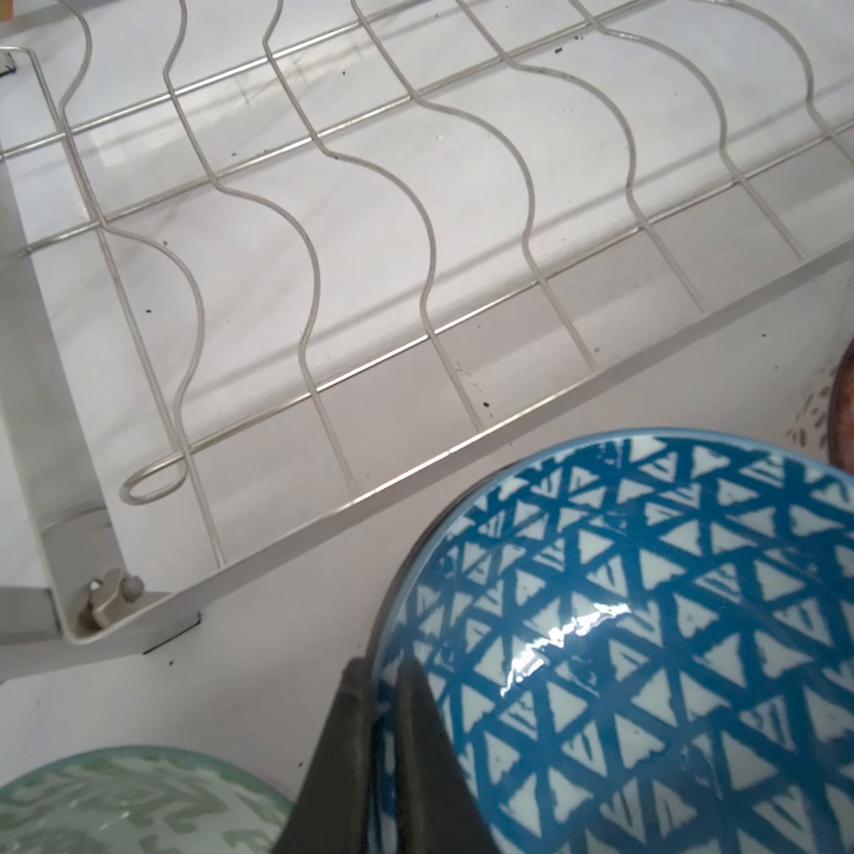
For the part of the pale green patterned bowl at pixel (119,798) to be deleted by the crop, which half of the frame should be trimmed off, left or right? -> left
Is the pixel column number of the pale green patterned bowl at pixel (119,798) higher than that of the image's centre column? -> no
